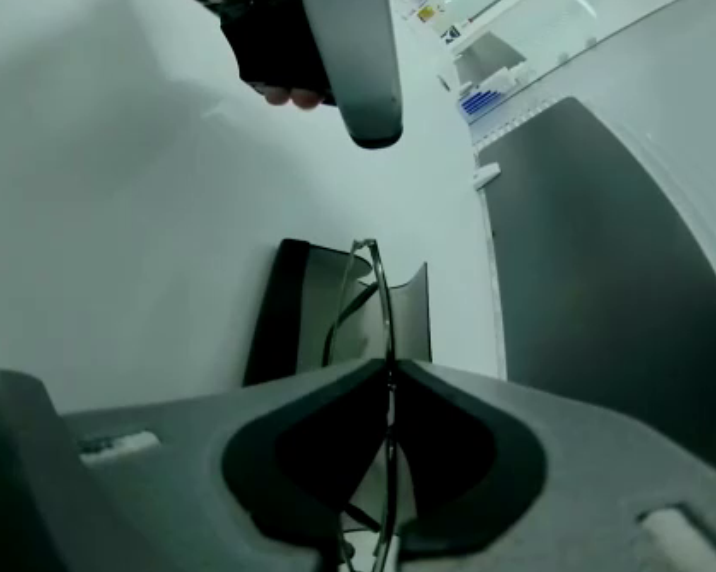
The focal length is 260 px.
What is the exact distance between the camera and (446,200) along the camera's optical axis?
12.91 inches

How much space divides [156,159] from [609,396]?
38.8 cm

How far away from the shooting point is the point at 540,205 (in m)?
0.30

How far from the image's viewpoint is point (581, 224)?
9.47 inches

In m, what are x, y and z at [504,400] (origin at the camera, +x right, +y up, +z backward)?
(0.040, -0.034, -0.066)

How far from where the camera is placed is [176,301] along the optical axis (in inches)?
4.78

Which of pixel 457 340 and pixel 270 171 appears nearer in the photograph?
pixel 270 171

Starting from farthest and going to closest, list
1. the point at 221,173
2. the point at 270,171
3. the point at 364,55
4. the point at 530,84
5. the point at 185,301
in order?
the point at 530,84 > the point at 270,171 > the point at 221,173 > the point at 185,301 > the point at 364,55

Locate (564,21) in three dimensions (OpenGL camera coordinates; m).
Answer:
(0.668, 0.839, -0.392)

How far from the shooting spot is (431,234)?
10.99 inches

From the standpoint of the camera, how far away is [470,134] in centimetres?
55.6

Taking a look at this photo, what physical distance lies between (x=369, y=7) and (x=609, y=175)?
362 mm

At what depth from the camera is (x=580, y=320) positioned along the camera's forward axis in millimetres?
215

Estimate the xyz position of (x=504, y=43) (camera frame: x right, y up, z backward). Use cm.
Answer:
(55.3, 91.6, -61.0)

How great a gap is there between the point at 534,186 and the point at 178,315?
44.1cm

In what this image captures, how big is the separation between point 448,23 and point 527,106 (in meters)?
1.19

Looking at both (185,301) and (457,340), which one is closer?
(185,301)

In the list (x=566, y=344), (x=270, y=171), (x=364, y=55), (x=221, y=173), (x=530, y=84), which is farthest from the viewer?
(x=530, y=84)

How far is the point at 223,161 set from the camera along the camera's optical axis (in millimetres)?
149

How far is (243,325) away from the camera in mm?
140

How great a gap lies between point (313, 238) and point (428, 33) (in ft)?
4.29

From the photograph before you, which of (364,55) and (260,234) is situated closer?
(364,55)
